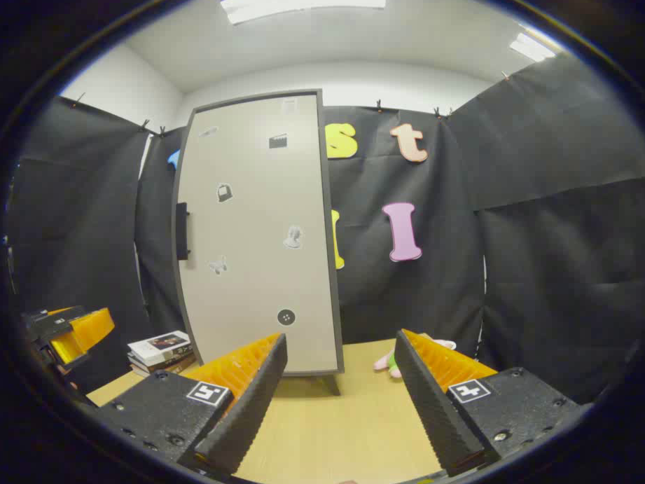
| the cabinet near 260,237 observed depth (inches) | 18.9 |
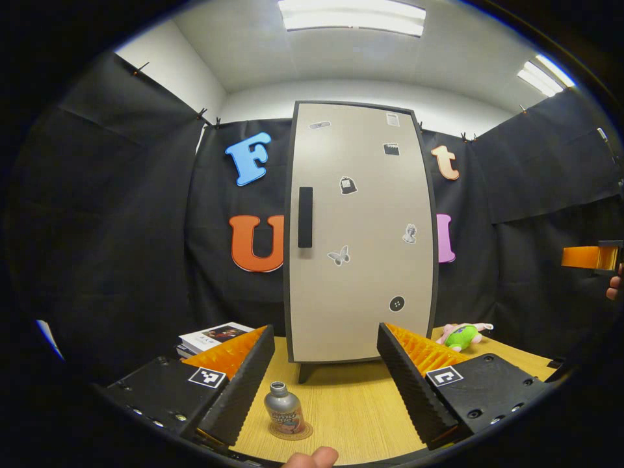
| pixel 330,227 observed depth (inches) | 18.4 |
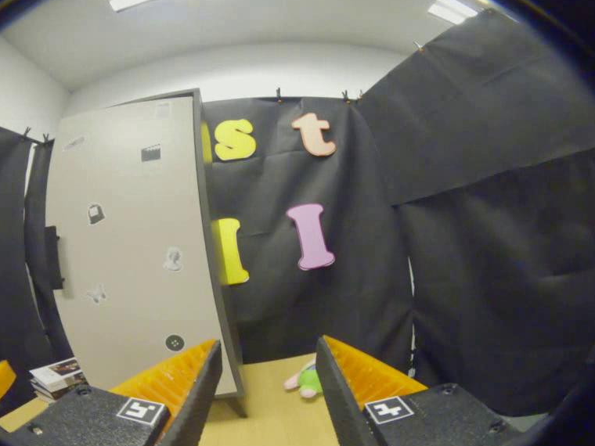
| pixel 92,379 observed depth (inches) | 13.6 |
